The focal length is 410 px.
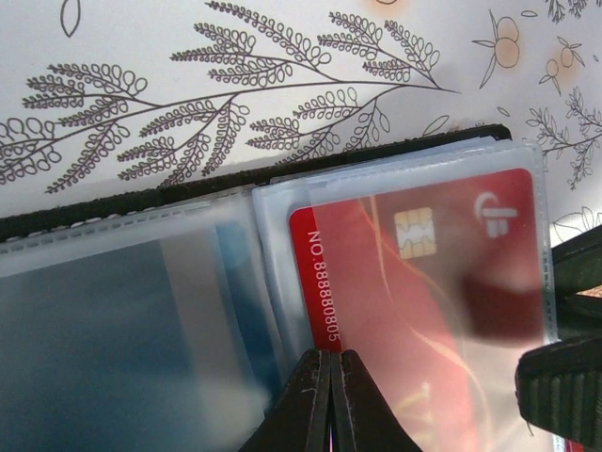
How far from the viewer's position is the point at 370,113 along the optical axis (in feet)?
0.334

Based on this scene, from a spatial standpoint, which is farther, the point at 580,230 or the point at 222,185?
the point at 580,230

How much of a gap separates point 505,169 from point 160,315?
0.266 feet

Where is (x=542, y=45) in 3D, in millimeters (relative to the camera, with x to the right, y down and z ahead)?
(78, -58, 126)

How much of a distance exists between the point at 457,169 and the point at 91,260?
78mm

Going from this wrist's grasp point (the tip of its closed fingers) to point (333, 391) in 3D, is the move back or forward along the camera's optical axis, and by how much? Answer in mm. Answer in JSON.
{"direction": "back", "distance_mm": 21}

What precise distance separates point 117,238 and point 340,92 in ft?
0.195

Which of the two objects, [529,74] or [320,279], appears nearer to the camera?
[320,279]

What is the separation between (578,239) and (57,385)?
11.2 cm

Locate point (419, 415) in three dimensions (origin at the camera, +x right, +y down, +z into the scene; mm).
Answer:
(30, 48, 101)

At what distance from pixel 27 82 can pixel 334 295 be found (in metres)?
0.071

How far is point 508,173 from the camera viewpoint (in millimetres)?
91

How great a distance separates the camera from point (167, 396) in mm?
80

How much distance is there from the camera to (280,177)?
9.2cm

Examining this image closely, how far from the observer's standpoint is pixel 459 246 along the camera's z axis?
0.094 m

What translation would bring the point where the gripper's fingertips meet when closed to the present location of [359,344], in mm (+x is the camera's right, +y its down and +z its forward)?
(7, -6, 0)

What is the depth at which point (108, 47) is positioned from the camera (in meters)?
0.077

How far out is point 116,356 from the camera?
7.6 centimetres

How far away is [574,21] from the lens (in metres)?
0.132

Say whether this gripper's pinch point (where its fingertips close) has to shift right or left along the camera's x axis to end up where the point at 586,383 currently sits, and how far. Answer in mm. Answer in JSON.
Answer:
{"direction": "right", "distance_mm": 43}

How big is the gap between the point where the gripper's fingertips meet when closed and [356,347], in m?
0.008

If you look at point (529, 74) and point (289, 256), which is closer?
point (289, 256)

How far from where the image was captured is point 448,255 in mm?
94

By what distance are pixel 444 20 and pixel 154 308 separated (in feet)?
0.338

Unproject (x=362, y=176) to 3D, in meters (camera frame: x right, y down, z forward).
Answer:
(0.014, -0.011, 0.090)
